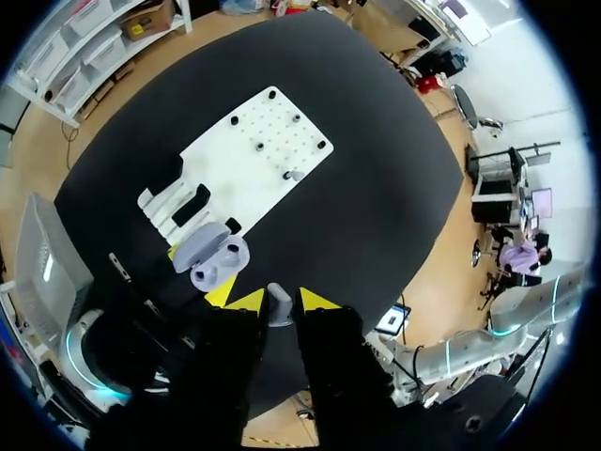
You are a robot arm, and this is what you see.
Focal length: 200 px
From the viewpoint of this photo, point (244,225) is 28 cm away.
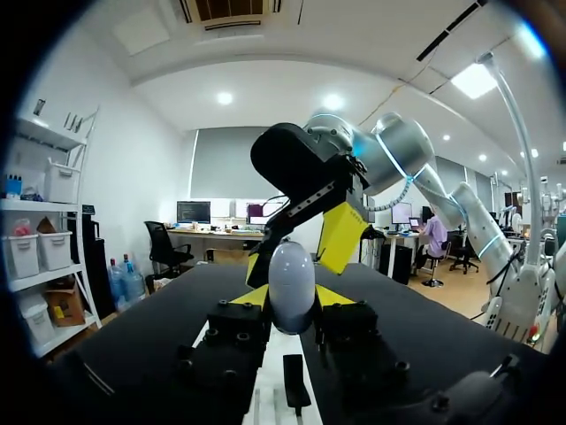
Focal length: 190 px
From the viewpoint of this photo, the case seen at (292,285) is 9 cm away.
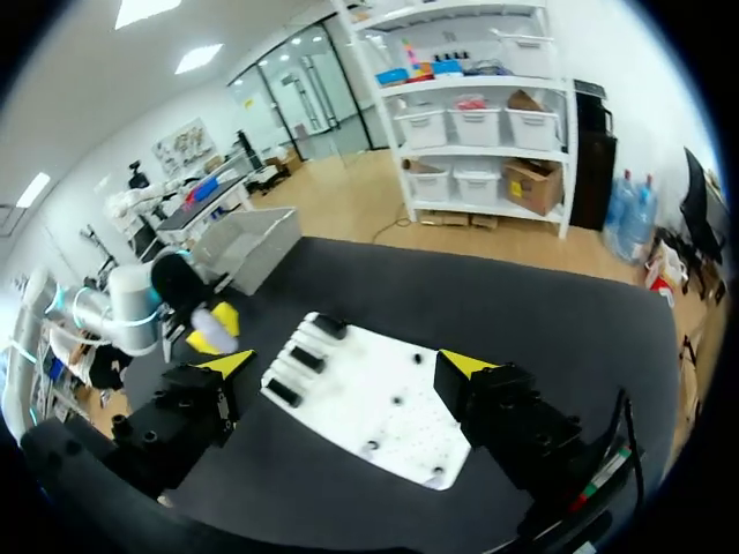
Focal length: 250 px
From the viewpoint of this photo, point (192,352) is 43 cm away.
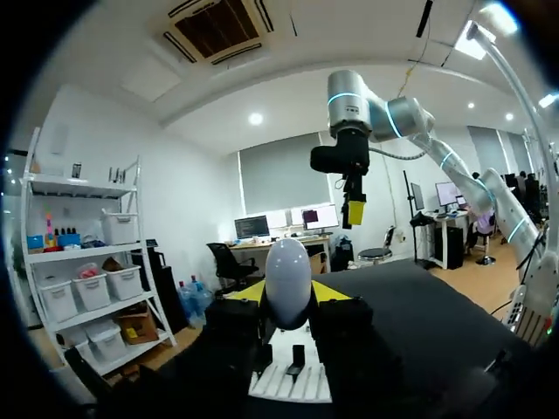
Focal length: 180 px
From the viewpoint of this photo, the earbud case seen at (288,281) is 8 cm away.
